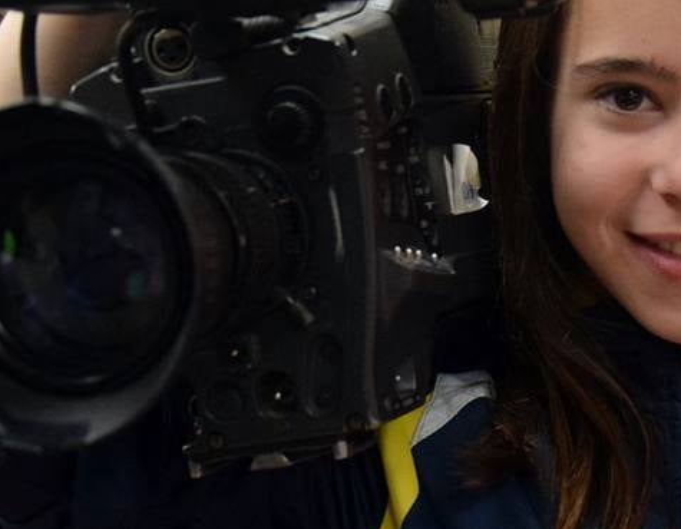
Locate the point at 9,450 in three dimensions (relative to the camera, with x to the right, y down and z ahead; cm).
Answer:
(-14, 8, 76)

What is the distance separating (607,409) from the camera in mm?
896

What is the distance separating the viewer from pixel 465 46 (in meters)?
0.91

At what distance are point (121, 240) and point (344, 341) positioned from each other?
0.12 metres

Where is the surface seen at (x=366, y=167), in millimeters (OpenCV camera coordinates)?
(11, -43, 754)

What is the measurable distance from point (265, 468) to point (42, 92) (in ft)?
0.69

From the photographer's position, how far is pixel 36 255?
717 mm

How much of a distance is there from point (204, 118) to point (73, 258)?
98mm

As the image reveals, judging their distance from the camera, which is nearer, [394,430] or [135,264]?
[135,264]

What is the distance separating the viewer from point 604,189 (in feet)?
2.89

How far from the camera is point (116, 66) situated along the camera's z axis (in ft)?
2.59

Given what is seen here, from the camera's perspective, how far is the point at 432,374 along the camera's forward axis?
33.3 inches

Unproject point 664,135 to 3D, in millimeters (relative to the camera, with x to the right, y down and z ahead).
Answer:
(165, -66, 867)

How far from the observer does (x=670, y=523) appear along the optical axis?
0.89m

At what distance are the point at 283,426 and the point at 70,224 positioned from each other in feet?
0.43

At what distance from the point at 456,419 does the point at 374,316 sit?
174 mm

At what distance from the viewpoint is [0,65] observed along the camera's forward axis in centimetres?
86

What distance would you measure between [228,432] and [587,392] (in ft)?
0.73

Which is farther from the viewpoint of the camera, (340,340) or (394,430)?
(394,430)

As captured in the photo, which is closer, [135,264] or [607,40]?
[135,264]

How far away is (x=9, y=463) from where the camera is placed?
2.73ft
